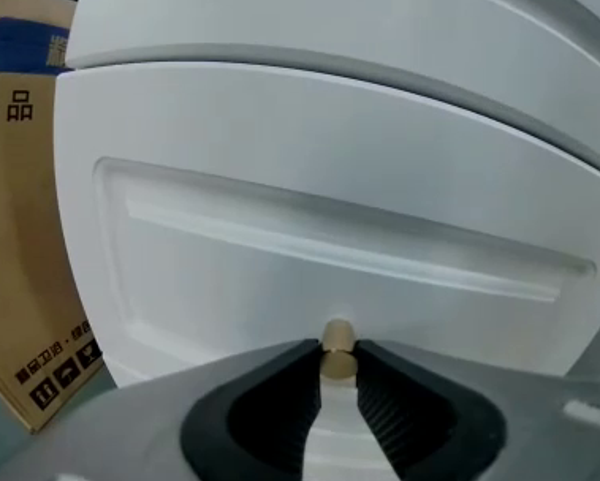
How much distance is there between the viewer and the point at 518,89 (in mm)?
59

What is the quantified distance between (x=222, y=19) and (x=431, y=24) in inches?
3.13

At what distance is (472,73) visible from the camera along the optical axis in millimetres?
61

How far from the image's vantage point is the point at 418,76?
0.221 feet

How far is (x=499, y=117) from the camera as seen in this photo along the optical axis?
0.068 metres

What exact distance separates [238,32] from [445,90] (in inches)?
3.22

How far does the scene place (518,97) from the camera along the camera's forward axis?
6.0cm

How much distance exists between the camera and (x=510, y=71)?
0.187ft

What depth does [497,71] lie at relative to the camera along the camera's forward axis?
5.9 centimetres

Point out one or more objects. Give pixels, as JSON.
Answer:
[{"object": "white desk drawer", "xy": [345, 241]}]

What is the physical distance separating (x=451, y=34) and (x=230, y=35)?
0.274 feet

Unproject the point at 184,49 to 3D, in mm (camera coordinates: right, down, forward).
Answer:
(-51, -77, 79)

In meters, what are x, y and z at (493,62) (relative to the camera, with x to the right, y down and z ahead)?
(0.071, -0.067, 0.058)

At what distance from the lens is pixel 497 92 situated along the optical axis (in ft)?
0.202

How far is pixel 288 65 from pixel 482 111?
78 mm
